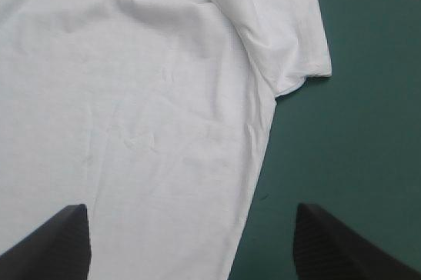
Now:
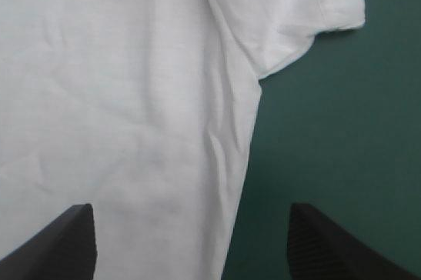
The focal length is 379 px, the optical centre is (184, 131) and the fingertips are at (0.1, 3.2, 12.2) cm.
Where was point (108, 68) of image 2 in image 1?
[194, 92]
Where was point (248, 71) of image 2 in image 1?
[269, 92]
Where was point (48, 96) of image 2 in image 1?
[162, 105]
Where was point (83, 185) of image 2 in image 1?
[176, 149]
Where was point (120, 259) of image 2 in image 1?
[193, 190]
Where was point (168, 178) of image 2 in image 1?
[223, 148]
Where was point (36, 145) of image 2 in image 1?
[153, 128]
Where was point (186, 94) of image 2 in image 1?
[235, 104]
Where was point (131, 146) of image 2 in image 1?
[204, 131]
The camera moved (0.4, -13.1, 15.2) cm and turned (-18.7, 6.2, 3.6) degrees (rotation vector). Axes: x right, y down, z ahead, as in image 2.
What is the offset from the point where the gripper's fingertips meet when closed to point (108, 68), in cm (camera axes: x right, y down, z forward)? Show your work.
Same point in image 1: (194, 92)
Lens distortion: small
Without the rotation = (194, 92) rotated by (18.7, -6.2, -3.6) degrees = (145, -42)
Disparity in y = -42 − 68 = -110 px
Pixels from centre = -42 − 131 = -173 px
Depth = (focal length × move down − pixels from centre × move ahead) / disparity = (379 × (-13.1) − (-173) × 15.2) / (-110) = (-4964.9 − (-2629.6)) / (-110) = -2335.3 / (-110) = 21.2 cm
Right of the camera = (x − centre x) × depth / focal length = (108 − 184) × 21.2 / 379 = -4.3 cm
Down from the camera = (y − centre y) × depth / focal length = (68 − 131) × 21.2 / 379 = -3.5 cm
Offset = (right, down, depth) − fingertips = (-4.3, -3.5, 21.2) − (0.1, 3.2, 12.2) = (-4.4, -6.7, 9.0) cm
Between the fingers? no
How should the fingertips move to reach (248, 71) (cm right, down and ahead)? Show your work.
Same point in image 1: (269, 92)
Lens distortion: small
Without the rotation = (269, 92) rotated by (18.7, -6.2, -3.6) degrees = (226, -45)
Disparity in y = -45 − 71 = -116 px
Pixels from centre = -45 − 131 = -176 px
Depth = (focal length × move down − pixels from centre × move ahead) / disparity = (379 × (-13.1) − (-176) × 15.2) / (-116) = (-4964.9 − (-2675.2)) / (-116) = -2289.7 / (-116) = 19.7 cm
Right of the camera = (x − centre x) × depth / focal length = (248 − 184) × 19.7 / 379 = 3.3 cm
Down from the camera = (y − centre y) × depth / focal length = (71 − 131) × 19.7 / 379 = -3.1 cm
Offset = (right, down, depth) − fingertips = (3.3, -3.1, 19.7) − (0.1, 3.2, 12.2) = (3.2, -6.3, 7.5) cm
Between the fingers? no
